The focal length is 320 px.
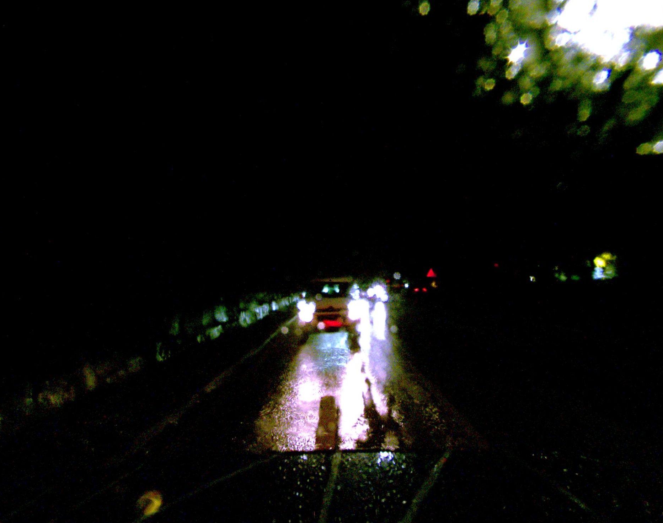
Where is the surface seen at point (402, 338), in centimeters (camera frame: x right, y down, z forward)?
(211, 227, 932)

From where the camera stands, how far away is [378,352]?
7.60m

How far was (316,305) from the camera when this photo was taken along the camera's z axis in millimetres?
9456

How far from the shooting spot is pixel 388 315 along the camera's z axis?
51.6 feet

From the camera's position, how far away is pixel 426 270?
28.7 meters

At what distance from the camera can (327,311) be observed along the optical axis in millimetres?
8947

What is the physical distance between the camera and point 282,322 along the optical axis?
12.9 m

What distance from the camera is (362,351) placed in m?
7.73

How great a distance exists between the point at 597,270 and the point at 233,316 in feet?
272

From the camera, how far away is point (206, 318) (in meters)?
7.56

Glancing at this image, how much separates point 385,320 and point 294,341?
579 cm

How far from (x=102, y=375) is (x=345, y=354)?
4.78 m

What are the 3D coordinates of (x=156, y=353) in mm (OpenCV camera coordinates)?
(-2918, 1536, 5362)

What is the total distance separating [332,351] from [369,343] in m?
1.30

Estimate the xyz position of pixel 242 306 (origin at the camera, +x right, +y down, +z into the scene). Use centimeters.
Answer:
(-287, 145, 1049)

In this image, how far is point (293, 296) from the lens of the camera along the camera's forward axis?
2264 cm

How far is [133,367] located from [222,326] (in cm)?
380

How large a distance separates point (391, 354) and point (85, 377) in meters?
5.63
